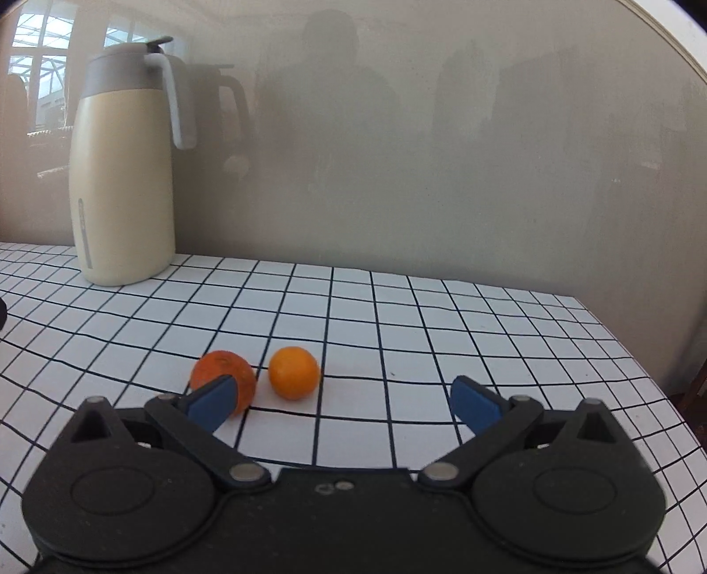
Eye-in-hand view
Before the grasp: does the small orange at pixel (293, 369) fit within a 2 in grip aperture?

yes

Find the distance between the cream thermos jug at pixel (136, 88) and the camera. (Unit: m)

Around 0.232 m.

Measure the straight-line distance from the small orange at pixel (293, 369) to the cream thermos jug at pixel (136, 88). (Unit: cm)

It comes to 31.7 cm.

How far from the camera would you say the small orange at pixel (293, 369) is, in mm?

204 mm, roughly.

